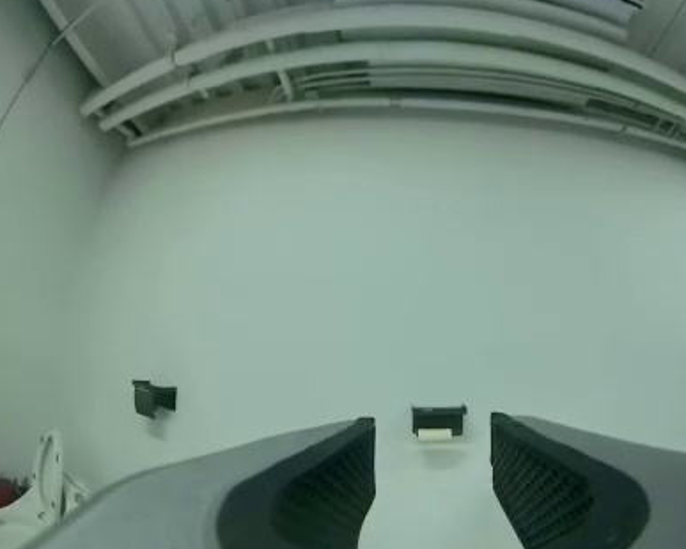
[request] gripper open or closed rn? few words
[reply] open, fingers apart
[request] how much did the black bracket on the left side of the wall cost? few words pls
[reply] can't tell from the photo
[request] Tell me the distance from the viewpoint to point (642, 185). (Unit: centimeters) Digits only.
[reply] 83.6
[request] Camera distance of the holder at (438, 420)? (Unit: centimeters) Digits only.
[reply] 76.9
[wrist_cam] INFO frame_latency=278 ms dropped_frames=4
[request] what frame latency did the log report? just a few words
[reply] 278 ms
[request] How far from the camera would you say point (461, 52) is? (Unit: centimeters) Digits only.
[reply] 92.1
[request] Find the distance between point (580, 296) and the camera. (Unit: centimeters) Digits only.
[reply] 77.5
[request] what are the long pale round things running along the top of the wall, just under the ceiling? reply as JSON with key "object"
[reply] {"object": "pipes"}
